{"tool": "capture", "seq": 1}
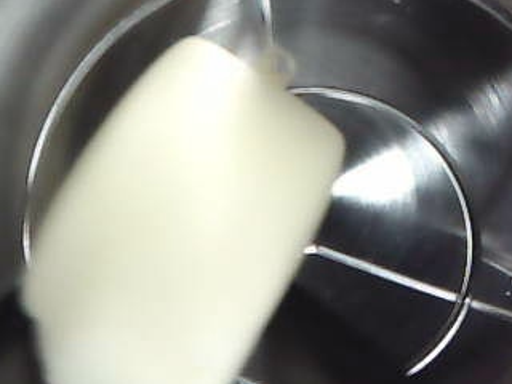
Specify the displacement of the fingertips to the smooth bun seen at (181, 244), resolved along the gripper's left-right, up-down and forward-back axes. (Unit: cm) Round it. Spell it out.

Right: zero centimetres; up: two centimetres; back: two centimetres

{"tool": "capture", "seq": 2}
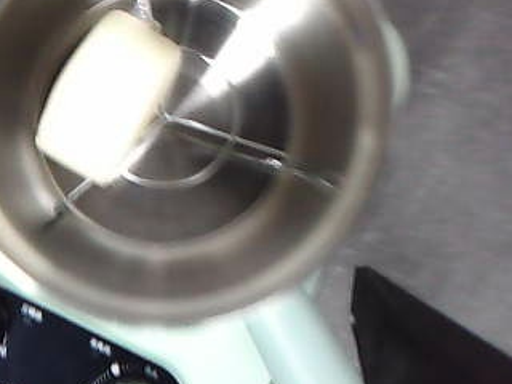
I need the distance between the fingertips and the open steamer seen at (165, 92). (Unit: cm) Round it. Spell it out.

Fifteen centimetres

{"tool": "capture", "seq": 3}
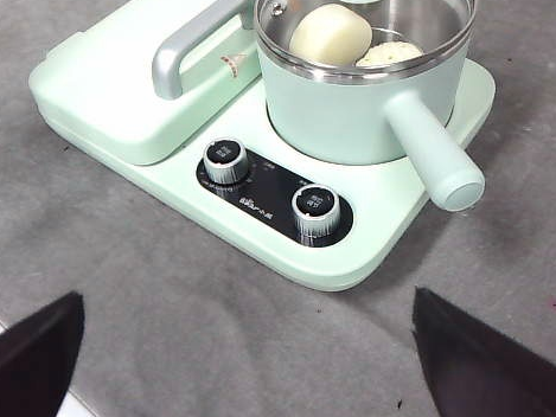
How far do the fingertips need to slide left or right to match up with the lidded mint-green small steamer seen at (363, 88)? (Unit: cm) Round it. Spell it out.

Right: seven centimetres

